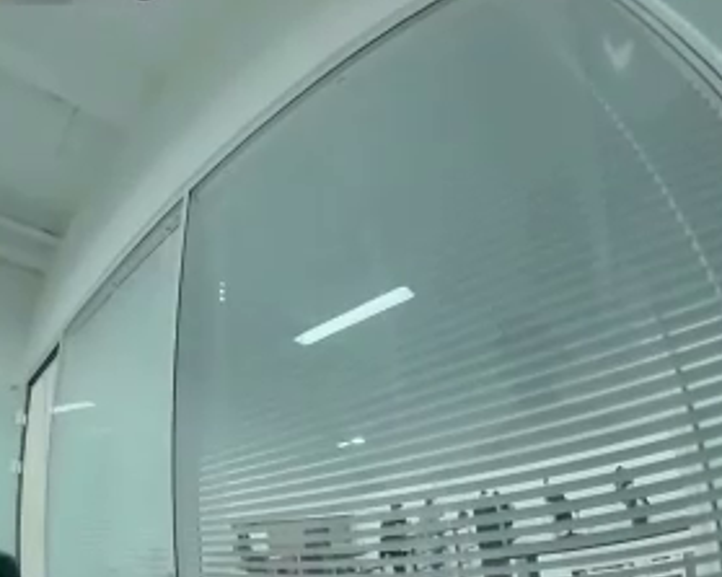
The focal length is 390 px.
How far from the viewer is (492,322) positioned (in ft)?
1.71

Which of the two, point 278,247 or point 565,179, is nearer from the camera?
point 565,179

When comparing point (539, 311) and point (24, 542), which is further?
point (24, 542)

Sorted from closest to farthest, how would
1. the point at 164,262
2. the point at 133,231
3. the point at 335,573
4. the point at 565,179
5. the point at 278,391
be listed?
the point at 335,573, the point at 565,179, the point at 278,391, the point at 164,262, the point at 133,231

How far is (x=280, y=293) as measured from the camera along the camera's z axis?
0.78 metres

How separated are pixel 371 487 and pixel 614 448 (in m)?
0.33

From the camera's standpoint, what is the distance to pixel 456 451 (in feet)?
1.54

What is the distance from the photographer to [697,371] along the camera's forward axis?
35.8cm

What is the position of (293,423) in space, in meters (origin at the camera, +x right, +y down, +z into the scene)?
(-0.116, 0.228, 0.630)

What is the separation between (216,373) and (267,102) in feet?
2.59

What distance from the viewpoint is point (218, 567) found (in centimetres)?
58.3

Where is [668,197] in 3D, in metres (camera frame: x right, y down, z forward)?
(0.404, -0.140, 0.454)

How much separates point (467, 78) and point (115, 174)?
6.164 ft

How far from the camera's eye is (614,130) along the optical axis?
21.02 inches

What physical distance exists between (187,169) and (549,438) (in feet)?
4.28

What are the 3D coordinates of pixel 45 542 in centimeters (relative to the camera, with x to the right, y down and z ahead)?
(-133.0, 96.7, 109.5)

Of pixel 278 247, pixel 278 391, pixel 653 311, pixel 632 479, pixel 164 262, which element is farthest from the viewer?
pixel 164 262

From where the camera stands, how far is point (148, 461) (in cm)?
81.9

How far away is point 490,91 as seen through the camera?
0.69m

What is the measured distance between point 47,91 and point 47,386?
5.151ft

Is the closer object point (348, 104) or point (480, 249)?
point (480, 249)

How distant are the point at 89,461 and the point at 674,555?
1.47m

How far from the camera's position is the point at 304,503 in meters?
0.55
